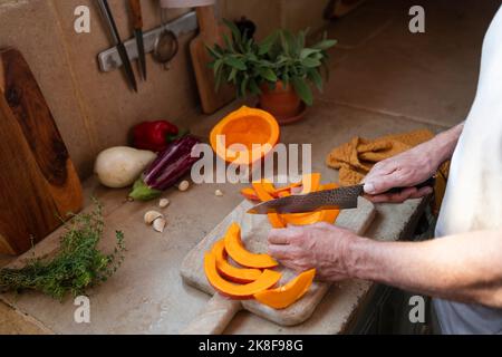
The z-distance from the camera to the folded cloth is 204 cm.
The distance from the camera to the red bell pepper @ (154, 135) is 207 cm.
From the look of it, the pumpkin slice @ (233, 288) is 160 cm from the camera.
The straight-line distance between the red bell pepper @ (154, 135) and the folded cloth @ (377, 152) is 61 cm.
In terms of distance to the camera, between point (175, 288) and the green herb bunch @ (270, 61) the larger belongs to the green herb bunch @ (270, 61).
